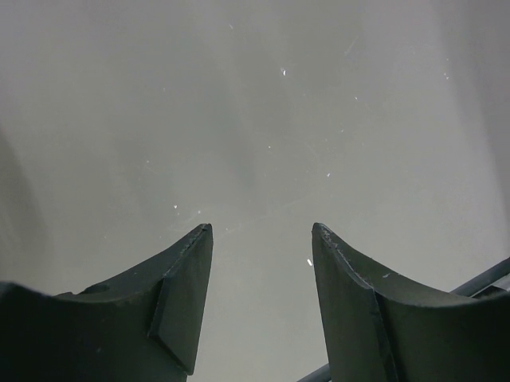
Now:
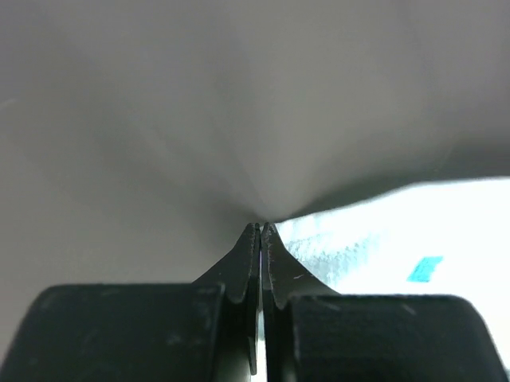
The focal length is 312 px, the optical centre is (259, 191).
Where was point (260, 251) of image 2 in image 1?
on the gripper
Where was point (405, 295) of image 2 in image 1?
on the gripper
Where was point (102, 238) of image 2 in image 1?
[149, 30]
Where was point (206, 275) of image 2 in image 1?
on the gripper
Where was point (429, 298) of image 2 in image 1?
on the gripper
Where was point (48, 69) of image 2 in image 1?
out of view
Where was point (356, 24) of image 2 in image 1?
out of view
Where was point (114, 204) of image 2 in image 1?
[161, 13]
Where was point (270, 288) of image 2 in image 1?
on the gripper
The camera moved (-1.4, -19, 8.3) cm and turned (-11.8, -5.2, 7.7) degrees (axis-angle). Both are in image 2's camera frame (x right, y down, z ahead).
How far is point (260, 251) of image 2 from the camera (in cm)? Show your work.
Same point in image 1: it moves with the camera, so can't triangulate
Estimated depth ≈ 10.8 cm
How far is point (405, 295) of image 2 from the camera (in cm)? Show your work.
Same point in image 1: it moves with the camera, so can't triangulate
Estimated depth ≈ 3.3 cm
